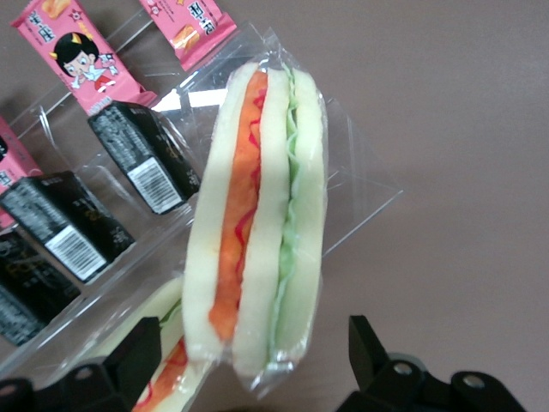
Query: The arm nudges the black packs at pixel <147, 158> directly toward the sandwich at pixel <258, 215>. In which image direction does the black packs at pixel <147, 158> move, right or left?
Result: right
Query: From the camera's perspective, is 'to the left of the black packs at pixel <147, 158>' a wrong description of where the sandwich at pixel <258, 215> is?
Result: yes
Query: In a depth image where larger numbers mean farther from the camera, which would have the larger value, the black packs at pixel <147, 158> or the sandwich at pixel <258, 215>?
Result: the black packs
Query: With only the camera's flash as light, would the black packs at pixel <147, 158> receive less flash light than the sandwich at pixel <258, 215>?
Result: yes
